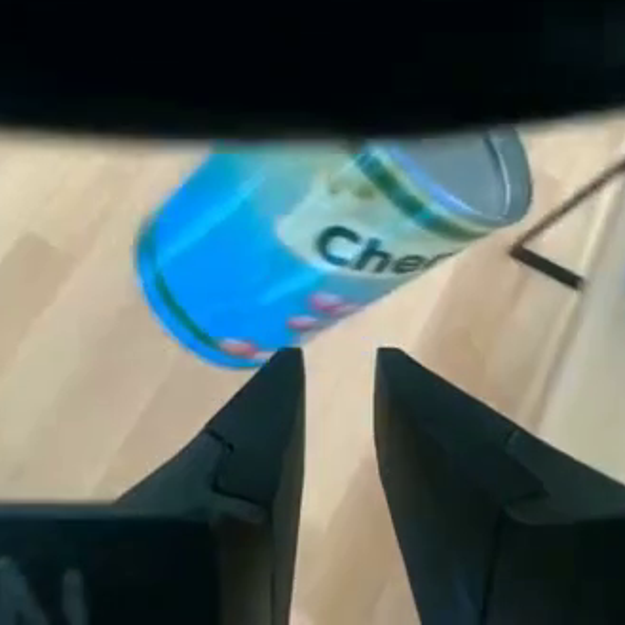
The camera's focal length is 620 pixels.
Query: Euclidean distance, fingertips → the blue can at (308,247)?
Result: about 50mm
